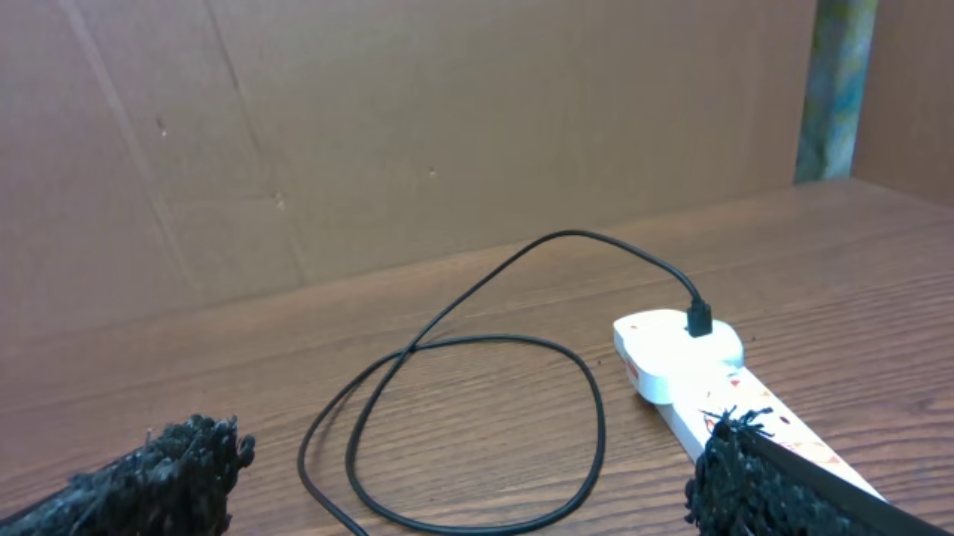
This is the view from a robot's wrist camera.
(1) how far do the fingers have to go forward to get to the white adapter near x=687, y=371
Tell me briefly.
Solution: Roughly 6.7 inches.
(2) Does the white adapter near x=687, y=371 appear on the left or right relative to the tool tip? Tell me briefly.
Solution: Right!
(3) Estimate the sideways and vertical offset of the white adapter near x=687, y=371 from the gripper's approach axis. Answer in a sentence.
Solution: Move the gripper 5.1 inches to the right and 4.3 inches down.
